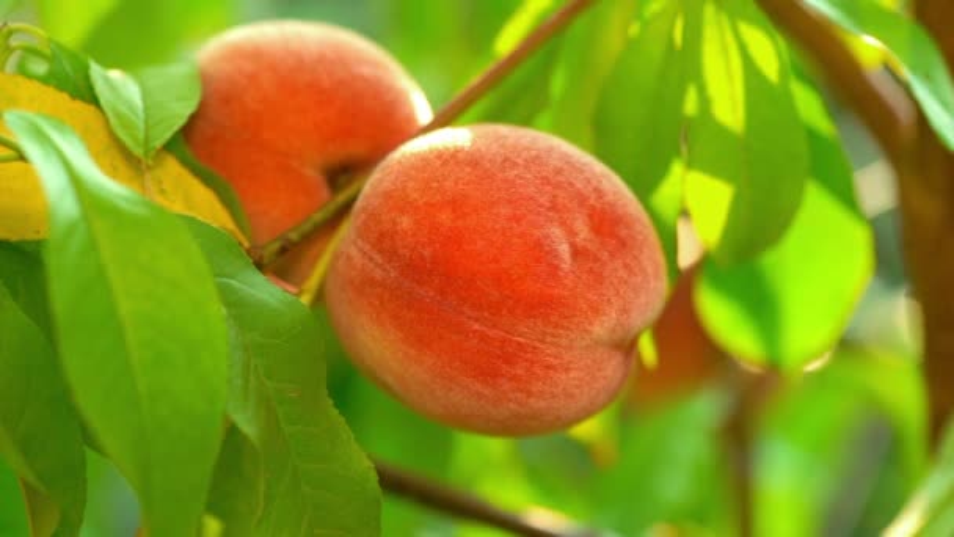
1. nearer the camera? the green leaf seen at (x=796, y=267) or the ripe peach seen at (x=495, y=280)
The closer one is the ripe peach.
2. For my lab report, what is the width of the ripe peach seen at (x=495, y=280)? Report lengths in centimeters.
Around 6.6 cm across.
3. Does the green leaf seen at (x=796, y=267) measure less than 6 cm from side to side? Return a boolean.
true
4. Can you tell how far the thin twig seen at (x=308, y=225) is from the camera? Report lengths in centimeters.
Roughly 48.0 cm from the viewpoint.
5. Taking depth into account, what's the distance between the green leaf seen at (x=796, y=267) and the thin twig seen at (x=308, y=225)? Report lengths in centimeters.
Close to 17.6 cm.
